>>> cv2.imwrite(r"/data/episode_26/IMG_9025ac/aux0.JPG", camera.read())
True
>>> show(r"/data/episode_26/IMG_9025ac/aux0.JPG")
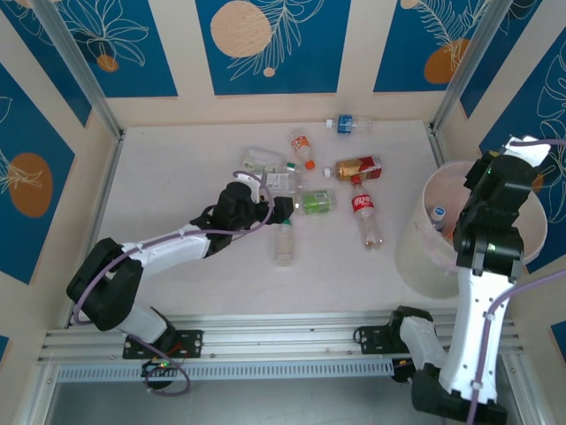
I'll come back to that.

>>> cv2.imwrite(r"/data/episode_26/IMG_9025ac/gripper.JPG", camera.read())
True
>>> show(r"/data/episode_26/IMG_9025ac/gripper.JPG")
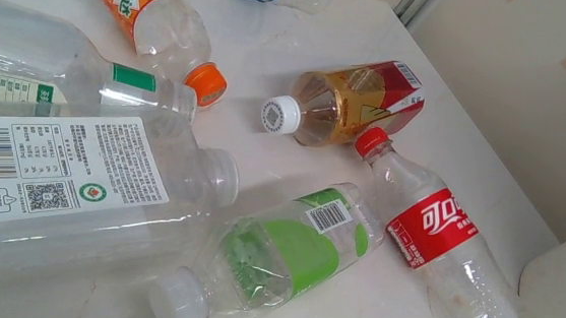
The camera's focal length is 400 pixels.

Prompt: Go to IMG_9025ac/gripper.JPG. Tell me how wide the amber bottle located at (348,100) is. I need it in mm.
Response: 64

